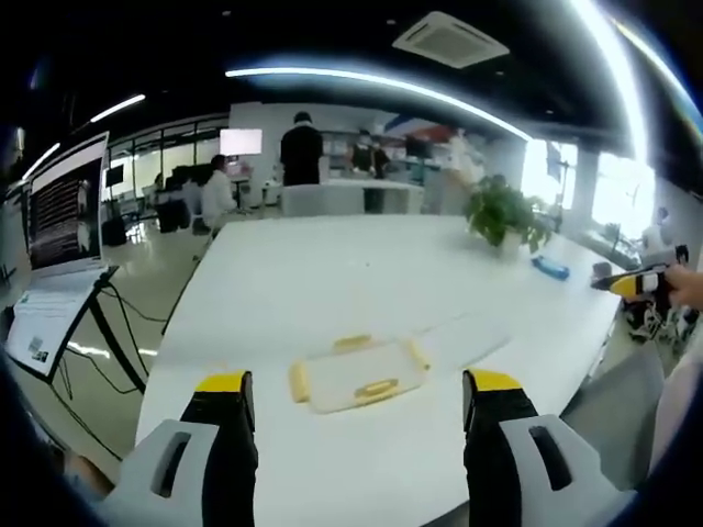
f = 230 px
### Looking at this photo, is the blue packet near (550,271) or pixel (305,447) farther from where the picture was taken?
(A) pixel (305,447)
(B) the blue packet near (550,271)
B

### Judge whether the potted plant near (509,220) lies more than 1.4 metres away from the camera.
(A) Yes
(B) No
B

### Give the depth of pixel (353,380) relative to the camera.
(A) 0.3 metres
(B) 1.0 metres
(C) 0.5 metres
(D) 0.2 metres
A

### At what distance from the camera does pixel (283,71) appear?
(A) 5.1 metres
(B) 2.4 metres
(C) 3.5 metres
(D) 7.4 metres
B

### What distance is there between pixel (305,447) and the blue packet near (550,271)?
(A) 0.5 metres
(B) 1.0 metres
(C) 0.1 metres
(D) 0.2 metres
B

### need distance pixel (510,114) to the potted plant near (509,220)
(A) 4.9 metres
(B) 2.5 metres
A

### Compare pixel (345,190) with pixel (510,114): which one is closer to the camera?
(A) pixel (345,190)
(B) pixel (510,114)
A

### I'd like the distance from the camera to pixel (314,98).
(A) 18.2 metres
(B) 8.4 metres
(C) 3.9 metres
C

